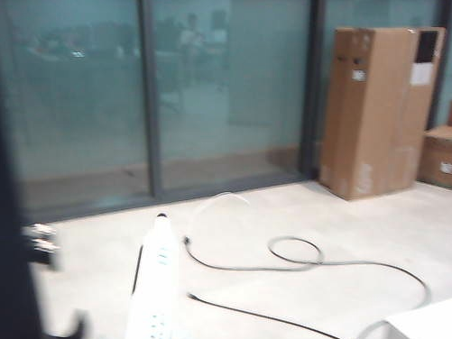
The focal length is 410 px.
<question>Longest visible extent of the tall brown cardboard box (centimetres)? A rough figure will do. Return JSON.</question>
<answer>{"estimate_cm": 100}</answer>
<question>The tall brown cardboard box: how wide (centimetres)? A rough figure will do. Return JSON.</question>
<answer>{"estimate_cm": 61}</answer>
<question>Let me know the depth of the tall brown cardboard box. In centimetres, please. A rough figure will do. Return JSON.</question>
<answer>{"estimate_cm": 237}</answer>
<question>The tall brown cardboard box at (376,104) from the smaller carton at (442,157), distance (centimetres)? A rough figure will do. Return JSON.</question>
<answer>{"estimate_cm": 72}</answer>
